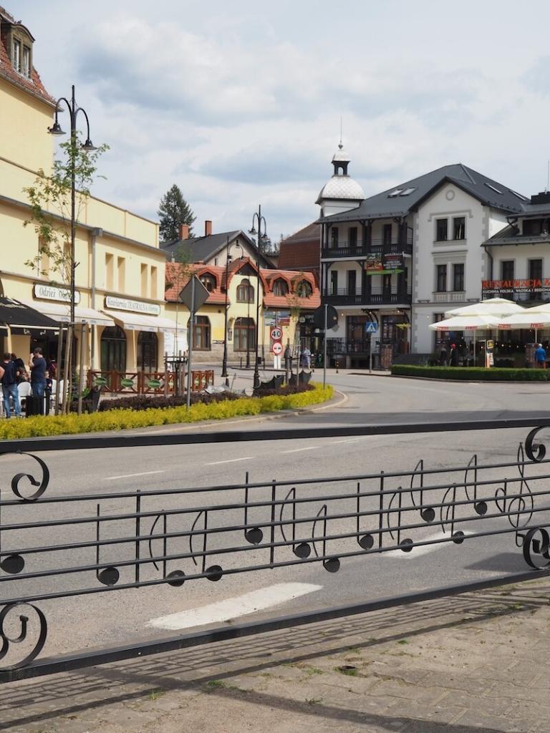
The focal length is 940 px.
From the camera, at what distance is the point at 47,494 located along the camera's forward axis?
9805mm

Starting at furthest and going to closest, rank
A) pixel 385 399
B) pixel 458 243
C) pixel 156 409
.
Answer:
pixel 458 243 → pixel 385 399 → pixel 156 409

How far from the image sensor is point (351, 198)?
240ft

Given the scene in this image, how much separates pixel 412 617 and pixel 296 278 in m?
74.6

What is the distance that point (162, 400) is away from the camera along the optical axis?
23.2 m

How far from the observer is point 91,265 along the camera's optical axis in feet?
121

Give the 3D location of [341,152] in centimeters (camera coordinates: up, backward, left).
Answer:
(1775, -7775, -550)

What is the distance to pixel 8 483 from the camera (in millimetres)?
11344

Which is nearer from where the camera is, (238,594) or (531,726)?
(531,726)

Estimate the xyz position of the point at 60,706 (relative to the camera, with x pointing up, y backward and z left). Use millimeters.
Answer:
(-1332, -3670, 841)

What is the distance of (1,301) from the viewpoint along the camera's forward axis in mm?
27547

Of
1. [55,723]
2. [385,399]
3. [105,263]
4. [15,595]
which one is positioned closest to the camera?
[55,723]

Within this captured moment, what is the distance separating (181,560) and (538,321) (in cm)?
3814

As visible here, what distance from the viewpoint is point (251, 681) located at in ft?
13.0

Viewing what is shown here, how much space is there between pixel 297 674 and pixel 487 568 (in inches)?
138

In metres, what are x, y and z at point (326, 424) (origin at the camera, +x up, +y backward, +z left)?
(-1.28, -20.52, -1.14)

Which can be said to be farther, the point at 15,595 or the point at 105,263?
the point at 105,263

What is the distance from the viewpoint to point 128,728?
11.3 ft

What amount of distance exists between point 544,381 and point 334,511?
111 ft

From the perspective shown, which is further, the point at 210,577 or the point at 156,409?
the point at 156,409

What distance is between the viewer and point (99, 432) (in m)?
18.6

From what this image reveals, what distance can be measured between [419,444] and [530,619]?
10.7m

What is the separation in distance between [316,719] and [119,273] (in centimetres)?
3791
